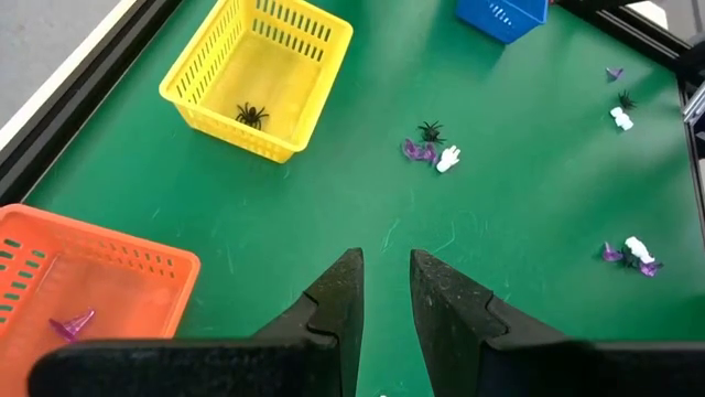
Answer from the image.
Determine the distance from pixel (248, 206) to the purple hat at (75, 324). 0.141 m
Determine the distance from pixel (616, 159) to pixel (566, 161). 0.096 m
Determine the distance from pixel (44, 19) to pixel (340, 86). 1.360 m
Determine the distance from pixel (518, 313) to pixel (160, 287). 0.262 m
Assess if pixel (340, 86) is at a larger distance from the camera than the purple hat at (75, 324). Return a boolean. true
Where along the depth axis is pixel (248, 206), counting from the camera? 0.305 m
